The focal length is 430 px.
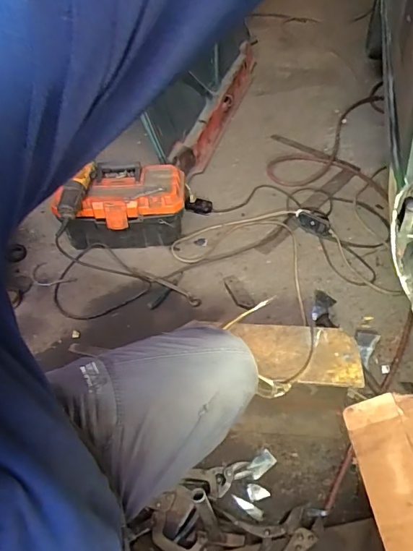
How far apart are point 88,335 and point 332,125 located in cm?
132.8

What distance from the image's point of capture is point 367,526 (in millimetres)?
813

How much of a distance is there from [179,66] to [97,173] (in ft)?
3.738

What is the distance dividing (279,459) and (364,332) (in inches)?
15.35

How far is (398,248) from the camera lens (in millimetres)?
681

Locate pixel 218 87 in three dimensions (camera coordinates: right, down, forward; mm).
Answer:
(51, -795, 1824)

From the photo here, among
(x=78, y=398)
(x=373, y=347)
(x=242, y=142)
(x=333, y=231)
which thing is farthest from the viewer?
(x=242, y=142)

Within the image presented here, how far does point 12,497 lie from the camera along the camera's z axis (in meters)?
0.280

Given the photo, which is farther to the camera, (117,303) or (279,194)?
(279,194)

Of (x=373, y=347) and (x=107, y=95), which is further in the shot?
(x=373, y=347)

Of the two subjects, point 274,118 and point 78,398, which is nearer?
point 78,398

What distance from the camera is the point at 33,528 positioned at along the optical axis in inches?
11.77

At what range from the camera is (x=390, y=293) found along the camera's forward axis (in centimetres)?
122.6

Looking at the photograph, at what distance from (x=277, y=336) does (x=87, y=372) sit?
394 mm

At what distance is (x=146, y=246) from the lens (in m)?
1.368

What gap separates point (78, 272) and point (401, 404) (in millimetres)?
1080

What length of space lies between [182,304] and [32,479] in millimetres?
931

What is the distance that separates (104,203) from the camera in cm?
122.0

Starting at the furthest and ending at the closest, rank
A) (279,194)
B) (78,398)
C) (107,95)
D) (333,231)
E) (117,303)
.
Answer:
1. (279,194)
2. (333,231)
3. (117,303)
4. (78,398)
5. (107,95)

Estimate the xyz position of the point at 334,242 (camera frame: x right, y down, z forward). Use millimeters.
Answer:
(410, -105, 1375)

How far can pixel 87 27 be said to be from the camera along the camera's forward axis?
0.548 feet

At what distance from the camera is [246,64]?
2079mm

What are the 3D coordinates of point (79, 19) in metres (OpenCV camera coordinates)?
(-0.048, -0.098, 0.164)
